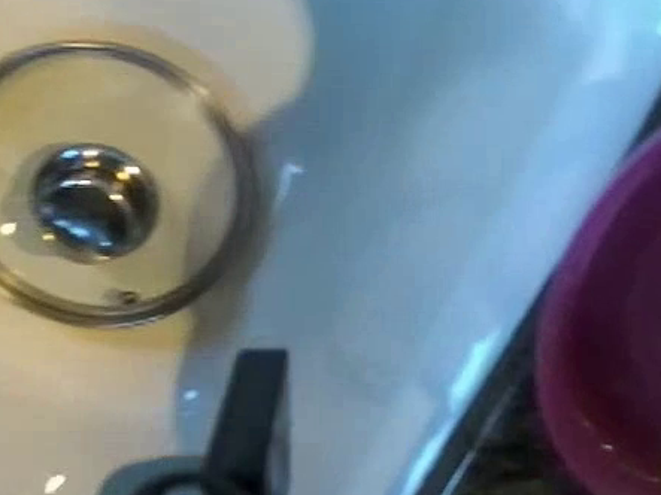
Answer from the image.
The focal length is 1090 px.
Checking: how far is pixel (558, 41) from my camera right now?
0.395 m.
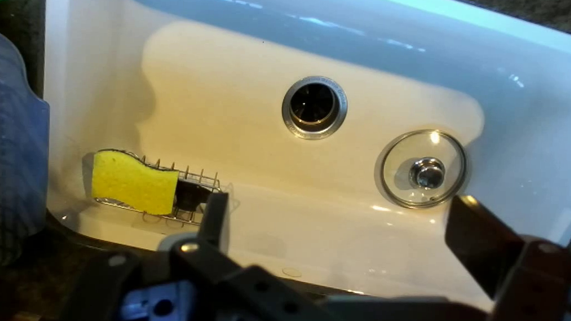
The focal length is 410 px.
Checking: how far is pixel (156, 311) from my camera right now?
0.111 m.
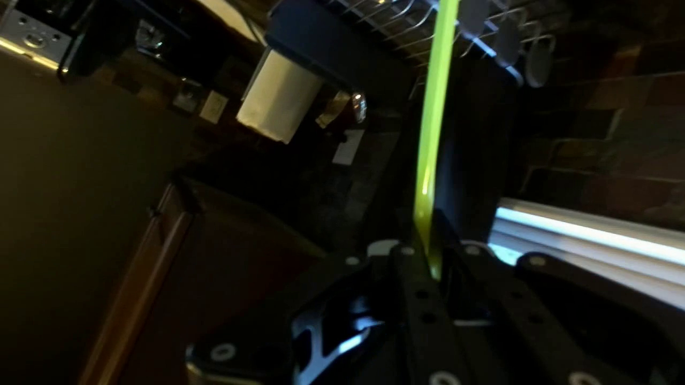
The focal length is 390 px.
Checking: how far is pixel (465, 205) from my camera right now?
0.593 m.
